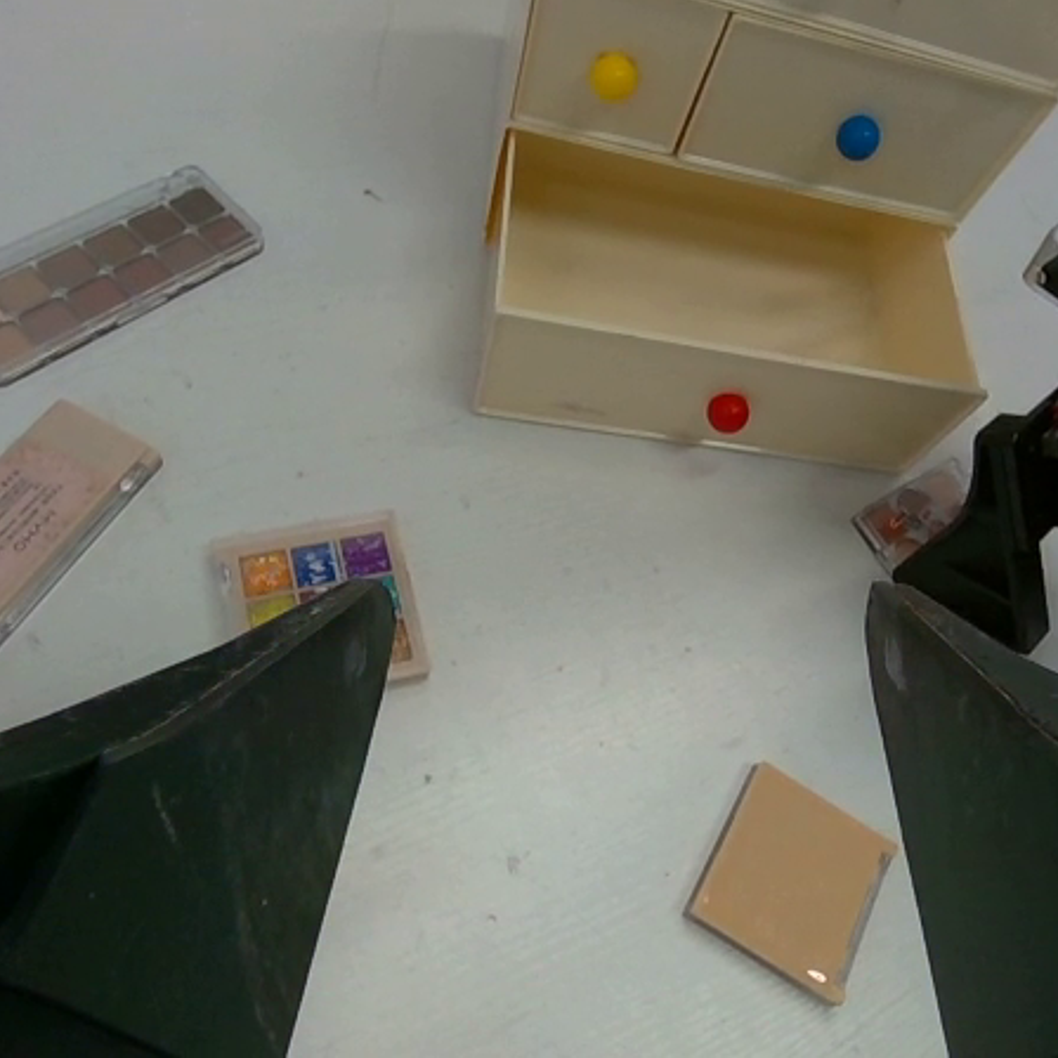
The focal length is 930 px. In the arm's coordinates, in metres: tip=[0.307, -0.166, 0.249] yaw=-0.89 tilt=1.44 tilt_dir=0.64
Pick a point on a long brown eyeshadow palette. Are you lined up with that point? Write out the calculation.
Long brown eyeshadow palette: pixel (90, 270)
Going straight down, the gripper lands at: (455, 862)
Offset right in the image ≈ -0.186 m
Offset up in the image ≈ 0.229 m
Image right, in the arm's axes = (cos(yaw), sin(yaw)) = (cos(-0.89), sin(-0.89)) = (0.629, -0.777)
Image up, in the arm's axes = (-sin(yaw), cos(yaw)) = (0.777, 0.629)
Move = offset right * image right + offset up * image up = -0.186 * (0.629, -0.777) + 0.229 * (0.777, 0.629) = (0.061, 0.289) m
Target = tip + move = (0.307, -0.166) + (0.061, 0.289) = (0.368, 0.123) m
Distance to move = sqrt(0.061^2 + 0.289^2) = 0.295 m
Lined up (within 0.02 m)? 0.295 >= 0.02, so no
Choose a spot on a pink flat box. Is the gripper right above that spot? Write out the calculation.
Pink flat box: pixel (29, 534)
Going straight down, the gripper lands at: (455, 862)
Offset right in the image ≈ -0.169 m
Offset up in the image ≈ 0.101 m
Image right, in the arm's axes = (cos(yaw), sin(yaw)) = (cos(-0.89), sin(-0.89)) = (0.629, -0.777)
Image up, in the arm's axes = (-sin(yaw), cos(yaw)) = (0.777, 0.629)
Move = offset right * image right + offset up * image up = -0.169 * (0.629, -0.777) + 0.101 * (0.777, 0.629) = (-0.028, 0.195) m
Target = tip + move = (0.307, -0.166) + (-0.028, 0.195) = (0.279, 0.029) m
Distance to move = sqrt((-0.028)^2 + 0.195^2) = 0.197 m
Lined up (within 0.02 m)? 0.197 >= 0.02, so no
